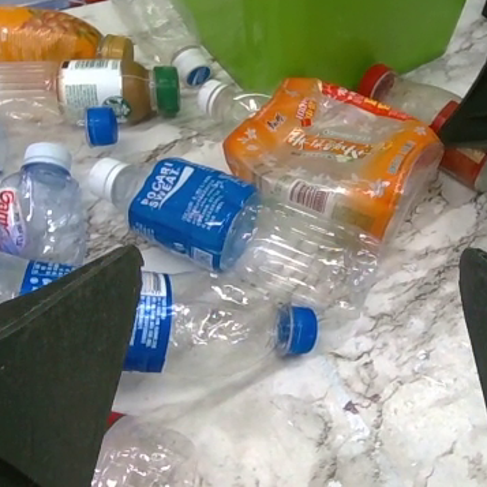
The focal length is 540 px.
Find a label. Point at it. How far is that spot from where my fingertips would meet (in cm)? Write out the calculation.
Where the fingertips would meet: pixel (299, 261), depth ≈ 14.9 cm
Label: pixel (187, 206), depth ≈ 34.6 cm
Forward = object depth - fingertip depth = 34.6 - 14.9 = 19.7 cm
Right of the fingertips ≈ -8.1 cm
Down from the fingertips ≈ -1.0 cm
Distance = √(forward² + right² + down²) = √(19.7² + (-8.1)² + (-1.0)²) = 21.3 cm
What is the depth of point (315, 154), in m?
0.403
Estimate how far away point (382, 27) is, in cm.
47.4
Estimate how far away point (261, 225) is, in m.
0.376
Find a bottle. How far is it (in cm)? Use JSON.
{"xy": [41, 210], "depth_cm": 36.6}
